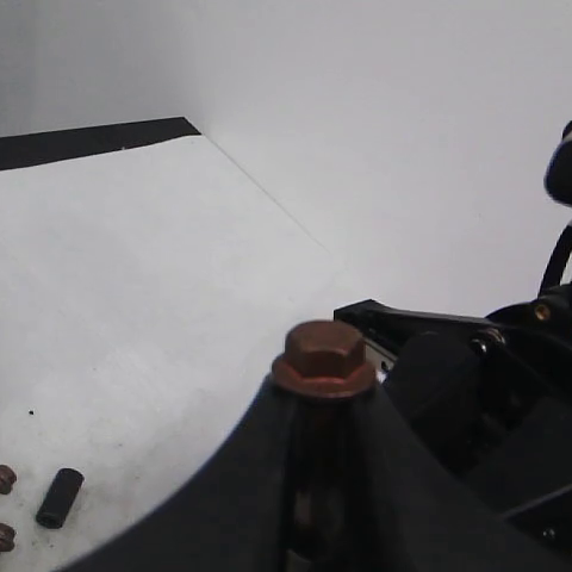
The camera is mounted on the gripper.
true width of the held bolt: 1.7 cm
